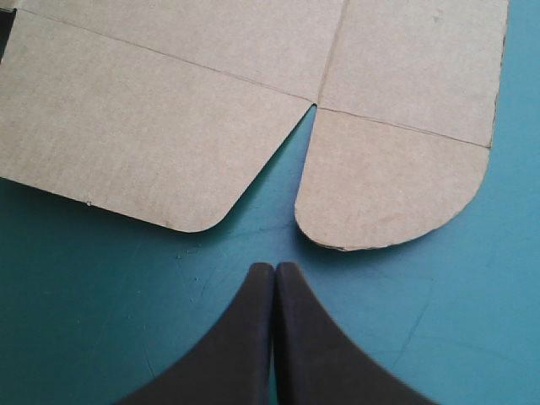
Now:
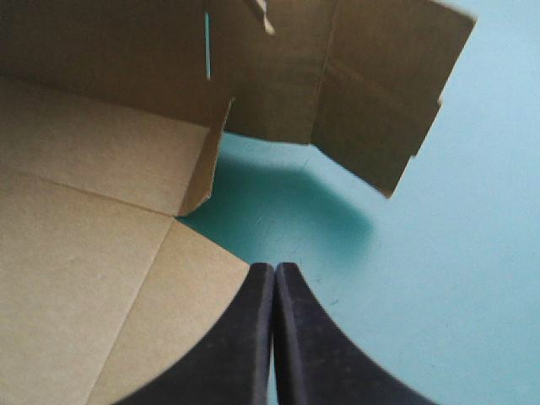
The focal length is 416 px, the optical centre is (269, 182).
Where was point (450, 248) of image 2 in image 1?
out of view
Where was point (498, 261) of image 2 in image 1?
out of view
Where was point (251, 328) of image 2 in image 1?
on the gripper
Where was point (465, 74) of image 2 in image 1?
out of view
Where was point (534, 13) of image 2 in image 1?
out of view
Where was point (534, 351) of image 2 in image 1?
out of view
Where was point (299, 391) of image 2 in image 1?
on the gripper
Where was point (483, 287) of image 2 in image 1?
out of view
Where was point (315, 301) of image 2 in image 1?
on the gripper
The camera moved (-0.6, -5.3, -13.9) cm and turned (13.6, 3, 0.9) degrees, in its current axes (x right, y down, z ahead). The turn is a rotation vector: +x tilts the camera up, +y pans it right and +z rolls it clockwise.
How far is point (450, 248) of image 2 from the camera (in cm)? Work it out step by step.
Match in image 1: out of view, so can't triangulate
Estimated depth ≈ 39.5 cm
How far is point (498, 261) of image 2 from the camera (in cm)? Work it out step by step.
Match in image 1: out of view, so can't triangulate
Estimated depth ≈ 38.9 cm
